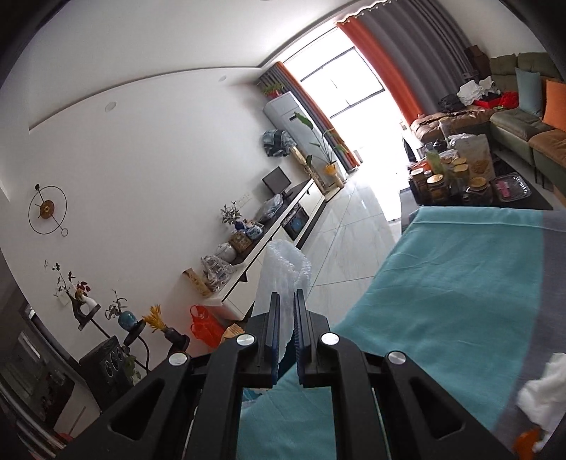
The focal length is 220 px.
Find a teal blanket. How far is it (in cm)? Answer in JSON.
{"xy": [452, 297], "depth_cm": 16.6}
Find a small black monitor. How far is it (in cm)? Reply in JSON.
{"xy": [276, 181], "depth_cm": 264.3}
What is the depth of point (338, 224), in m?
2.19
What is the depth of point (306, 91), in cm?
276.6
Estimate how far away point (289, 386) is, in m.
0.21
